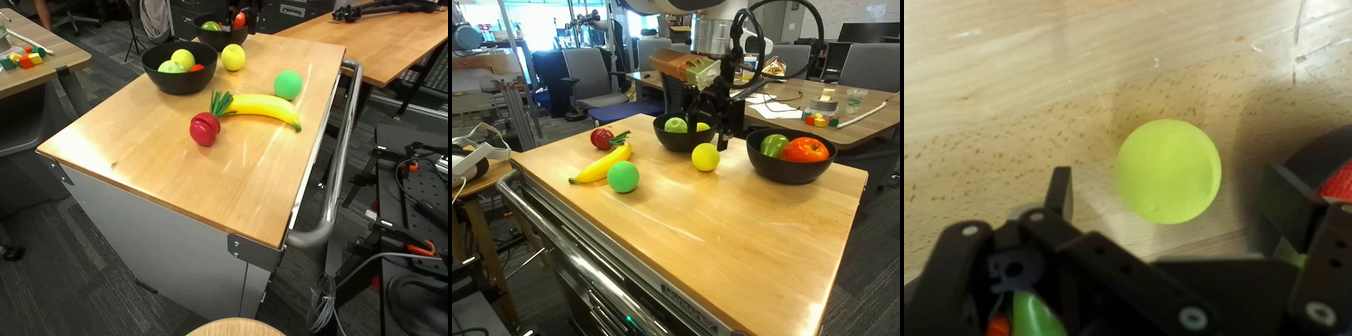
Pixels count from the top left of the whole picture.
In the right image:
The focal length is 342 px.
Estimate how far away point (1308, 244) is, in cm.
12.6
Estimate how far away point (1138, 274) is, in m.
0.078
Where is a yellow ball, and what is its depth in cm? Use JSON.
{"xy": [1167, 172], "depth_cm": 17.1}
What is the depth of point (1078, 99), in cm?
20.8
